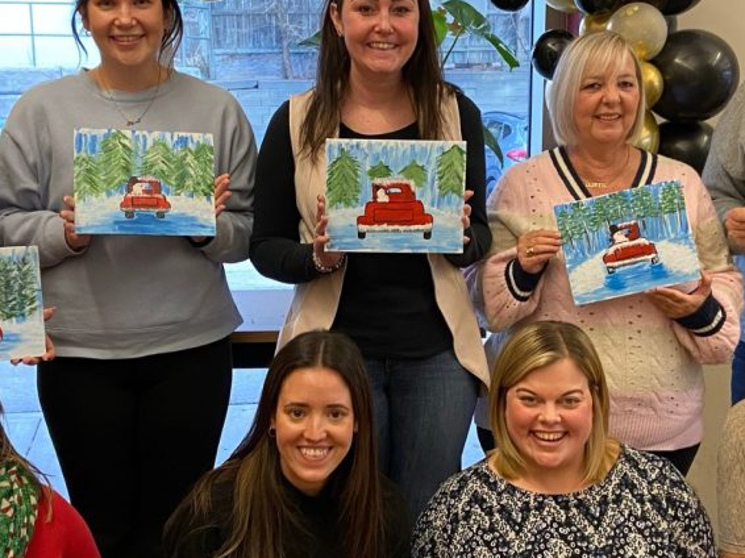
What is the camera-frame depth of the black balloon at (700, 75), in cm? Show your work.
Opposite edges: (695, 28), (695, 122)
Real size parallel to the image plane ≈ 26.0 cm
Apparent size = 122 − 28 = 94 px
Focal length ≈ 1160 px
Depth = focal length × real size / apparent size = 1160 × 26.0 / 94 = 320.9 cm
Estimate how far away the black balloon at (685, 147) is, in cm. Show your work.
Opposite edges: (658, 146), (710, 146)
Real size parallel to the image plane ≈ 14.9 cm
Apparent size = 710 − 658 = 52 px
Depth = focal length × real size / apparent size = 1160 × 14.9 / 52 = 332.4 cm
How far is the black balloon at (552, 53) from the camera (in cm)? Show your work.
Opposite edges: (565, 29), (539, 75)
Real size parallel to the image plane ≈ 14.9 cm
Apparent size = √((565 − 539)² + (75 − 29)²) = 53 px
Depth = focal length × real size / apparent size = 1160 × 14.9 / 53 = 326.1 cm
